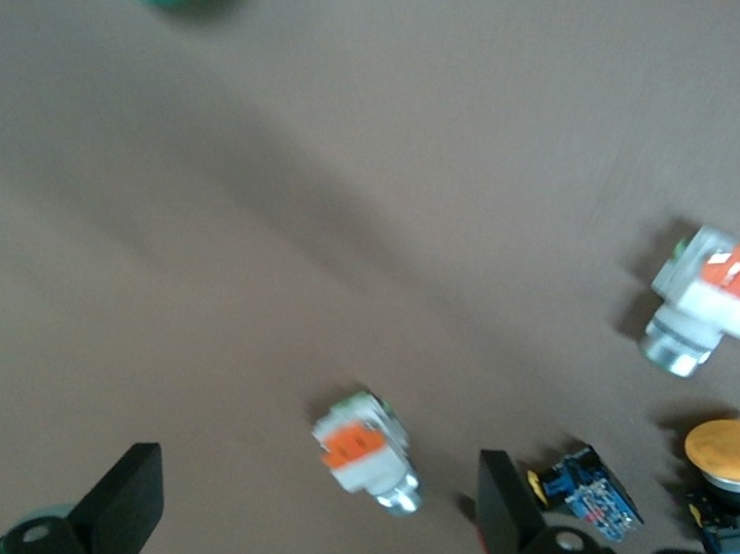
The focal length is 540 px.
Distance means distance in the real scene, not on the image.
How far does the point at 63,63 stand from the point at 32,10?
1.06 inches

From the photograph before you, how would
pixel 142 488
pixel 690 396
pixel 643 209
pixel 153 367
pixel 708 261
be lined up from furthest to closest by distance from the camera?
pixel 153 367, pixel 690 396, pixel 643 209, pixel 708 261, pixel 142 488

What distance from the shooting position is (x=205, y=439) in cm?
32.3

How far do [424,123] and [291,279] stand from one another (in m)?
0.103

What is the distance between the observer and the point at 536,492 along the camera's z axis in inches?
11.30

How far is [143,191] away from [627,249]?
0.243 metres

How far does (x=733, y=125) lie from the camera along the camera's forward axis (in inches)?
9.21

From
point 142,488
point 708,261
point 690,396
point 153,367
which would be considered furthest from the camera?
point 153,367

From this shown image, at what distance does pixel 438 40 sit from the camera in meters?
0.237

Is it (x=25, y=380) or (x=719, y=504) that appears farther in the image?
(x=25, y=380)

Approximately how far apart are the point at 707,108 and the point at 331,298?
0.629ft

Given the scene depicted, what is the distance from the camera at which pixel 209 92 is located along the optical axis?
0.842 feet

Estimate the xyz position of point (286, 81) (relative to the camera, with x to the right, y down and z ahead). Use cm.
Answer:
(-3.9, -9.2, 25.1)

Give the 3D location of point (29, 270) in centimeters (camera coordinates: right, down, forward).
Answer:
(-19.6, -0.4, 30.1)

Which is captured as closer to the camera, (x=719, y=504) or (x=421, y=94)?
(x=421, y=94)

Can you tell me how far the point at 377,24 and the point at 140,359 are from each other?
0.224 metres

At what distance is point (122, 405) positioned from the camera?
32.2 centimetres

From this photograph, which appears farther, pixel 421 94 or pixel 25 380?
pixel 25 380

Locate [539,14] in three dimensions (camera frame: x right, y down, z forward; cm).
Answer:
(7.2, -11.2, 22.9)

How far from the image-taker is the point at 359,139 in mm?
255

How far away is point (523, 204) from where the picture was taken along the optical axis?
255 mm

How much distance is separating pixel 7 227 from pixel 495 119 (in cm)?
26.9

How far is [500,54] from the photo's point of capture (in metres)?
0.236
